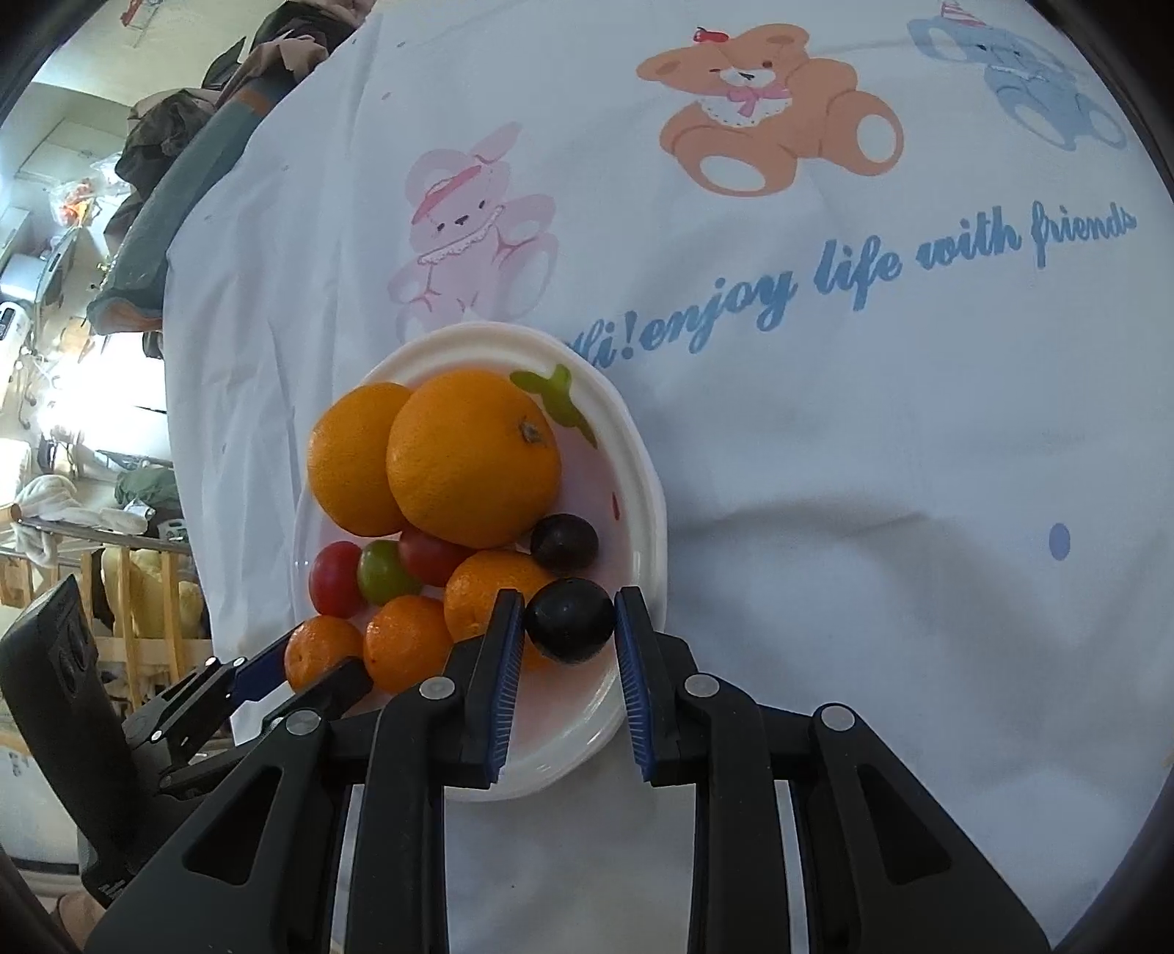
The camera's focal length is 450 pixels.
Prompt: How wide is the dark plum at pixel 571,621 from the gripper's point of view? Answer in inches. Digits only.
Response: 1.0

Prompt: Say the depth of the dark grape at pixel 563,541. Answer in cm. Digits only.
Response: 14.8

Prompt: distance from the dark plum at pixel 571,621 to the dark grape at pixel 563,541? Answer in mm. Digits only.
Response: 36

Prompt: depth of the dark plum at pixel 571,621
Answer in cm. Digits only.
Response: 11.6

